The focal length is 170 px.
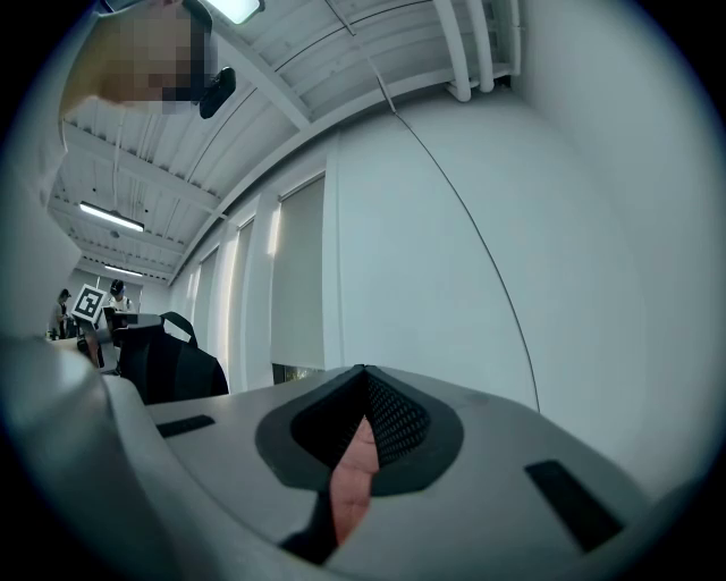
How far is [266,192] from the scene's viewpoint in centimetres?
153.6

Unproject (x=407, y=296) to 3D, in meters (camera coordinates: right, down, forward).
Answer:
(0.176, 0.055, 0.683)

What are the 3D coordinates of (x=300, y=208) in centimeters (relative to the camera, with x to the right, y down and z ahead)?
(-60.6, -70.6, 148.1)

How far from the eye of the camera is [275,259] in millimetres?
1488

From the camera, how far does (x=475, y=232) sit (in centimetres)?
59.9

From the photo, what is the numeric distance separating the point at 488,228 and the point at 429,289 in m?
0.347

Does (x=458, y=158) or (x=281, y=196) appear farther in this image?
(x=281, y=196)

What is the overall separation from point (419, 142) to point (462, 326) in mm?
1011

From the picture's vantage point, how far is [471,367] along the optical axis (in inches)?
20.39

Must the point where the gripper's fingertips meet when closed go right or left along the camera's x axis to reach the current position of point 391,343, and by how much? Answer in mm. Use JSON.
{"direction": "right", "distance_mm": 119}

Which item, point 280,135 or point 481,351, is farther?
point 280,135

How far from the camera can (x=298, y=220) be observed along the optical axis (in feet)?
4.720

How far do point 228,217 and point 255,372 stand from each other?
214.7 cm

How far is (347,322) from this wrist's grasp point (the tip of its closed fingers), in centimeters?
70.0

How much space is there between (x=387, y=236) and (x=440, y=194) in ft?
1.041

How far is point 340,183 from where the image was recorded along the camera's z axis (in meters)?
1.014

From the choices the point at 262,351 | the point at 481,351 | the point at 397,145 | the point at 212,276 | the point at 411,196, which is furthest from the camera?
the point at 212,276

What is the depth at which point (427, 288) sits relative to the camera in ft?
2.143

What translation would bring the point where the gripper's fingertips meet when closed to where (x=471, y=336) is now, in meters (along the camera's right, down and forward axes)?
(0.389, 0.138, 0.435)

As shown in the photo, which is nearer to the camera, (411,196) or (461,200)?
(461,200)

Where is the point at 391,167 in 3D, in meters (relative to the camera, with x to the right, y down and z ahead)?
(0.154, -0.656, 0.855)

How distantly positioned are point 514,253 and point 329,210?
0.967 metres

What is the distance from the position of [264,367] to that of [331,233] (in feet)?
3.925

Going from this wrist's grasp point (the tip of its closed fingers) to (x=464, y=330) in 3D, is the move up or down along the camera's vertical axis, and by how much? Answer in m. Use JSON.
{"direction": "down", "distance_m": 0.119}

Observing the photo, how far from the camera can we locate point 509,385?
1.433 feet

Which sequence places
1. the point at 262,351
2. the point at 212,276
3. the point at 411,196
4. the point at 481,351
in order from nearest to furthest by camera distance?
the point at 481,351 → the point at 411,196 → the point at 262,351 → the point at 212,276

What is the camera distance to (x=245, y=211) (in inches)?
71.29
